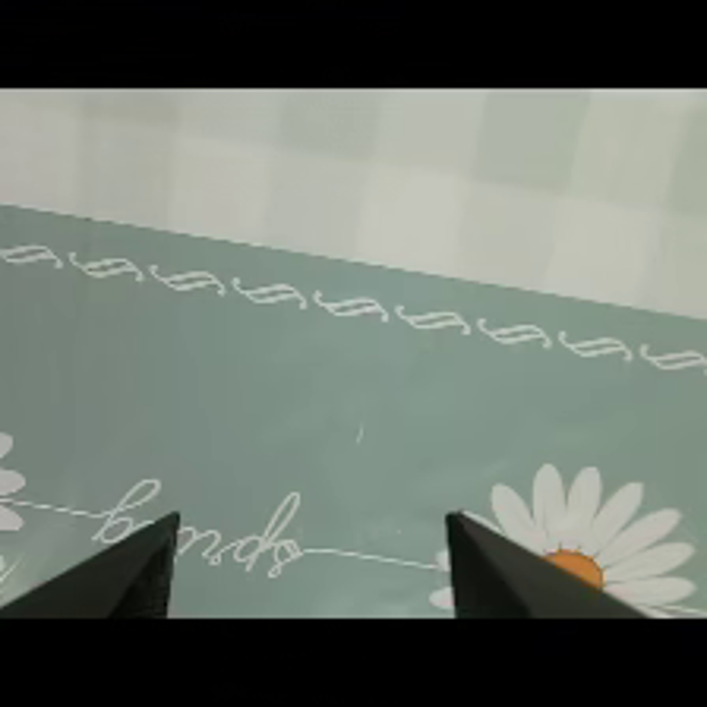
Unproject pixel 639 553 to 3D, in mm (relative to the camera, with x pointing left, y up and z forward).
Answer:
(-155, -75, 339)

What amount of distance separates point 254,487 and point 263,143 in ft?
0.506

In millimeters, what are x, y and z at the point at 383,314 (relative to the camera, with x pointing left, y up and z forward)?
(-33, 35, 315)

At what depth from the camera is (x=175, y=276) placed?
315 millimetres

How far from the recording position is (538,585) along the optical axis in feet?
0.475

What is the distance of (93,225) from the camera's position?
31.1 cm

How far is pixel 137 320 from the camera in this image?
12.66 inches

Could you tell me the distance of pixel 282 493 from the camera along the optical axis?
341 millimetres

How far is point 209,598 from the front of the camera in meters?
0.360

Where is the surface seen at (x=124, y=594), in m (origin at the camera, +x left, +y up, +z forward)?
(0.039, -0.043, 0.154)

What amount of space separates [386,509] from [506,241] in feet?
0.434

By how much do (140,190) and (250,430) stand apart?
11.5 centimetres

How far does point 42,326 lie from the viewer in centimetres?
32.4

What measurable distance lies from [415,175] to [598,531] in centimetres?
18.3

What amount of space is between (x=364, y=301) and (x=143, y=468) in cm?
13.0

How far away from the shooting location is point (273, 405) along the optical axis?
329mm

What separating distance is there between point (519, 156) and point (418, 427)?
12.3 cm

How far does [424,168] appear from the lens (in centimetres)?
30.0
